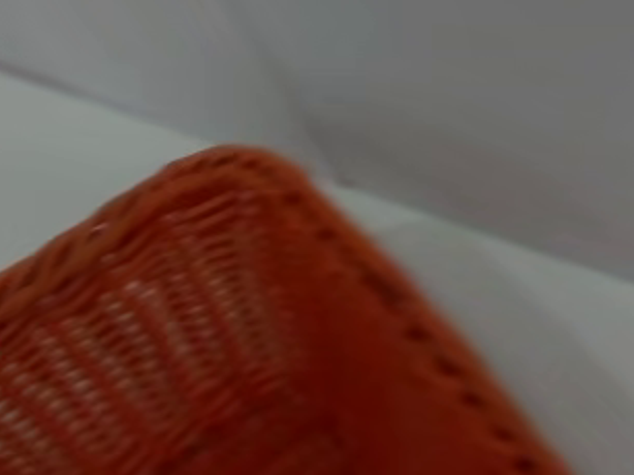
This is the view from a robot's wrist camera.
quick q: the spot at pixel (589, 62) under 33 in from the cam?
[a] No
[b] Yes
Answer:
b
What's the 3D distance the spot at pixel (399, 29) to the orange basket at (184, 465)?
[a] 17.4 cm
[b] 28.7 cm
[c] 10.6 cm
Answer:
a
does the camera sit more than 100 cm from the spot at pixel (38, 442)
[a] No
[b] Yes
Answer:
a
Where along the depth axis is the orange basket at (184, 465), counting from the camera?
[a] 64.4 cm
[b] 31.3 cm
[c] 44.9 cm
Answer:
c
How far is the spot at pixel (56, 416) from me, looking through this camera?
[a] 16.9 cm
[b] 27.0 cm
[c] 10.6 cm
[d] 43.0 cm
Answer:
d
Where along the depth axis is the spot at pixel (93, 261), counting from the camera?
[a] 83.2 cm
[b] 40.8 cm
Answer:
b
